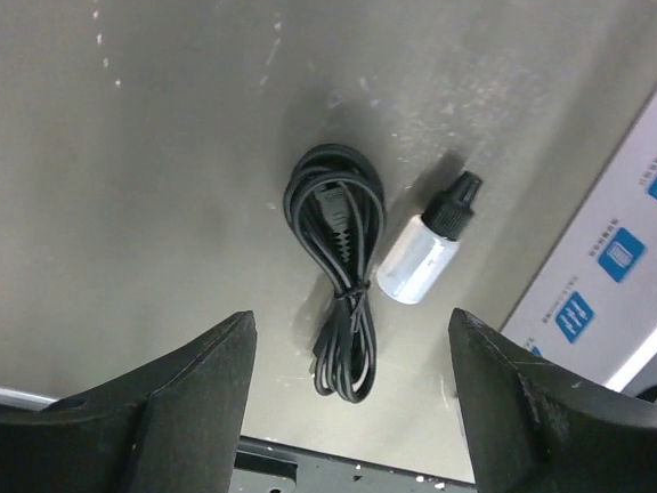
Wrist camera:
(1) How wide should I open the fingers to get around the small bottle?
Solution: The estimated width of the small bottle is 0.8 inches.
(2) What is the length of the small bottle at its widest or tallest, whichever is longer?
Solution: The true length of the small bottle, not its pixel size, is 2.1 inches.
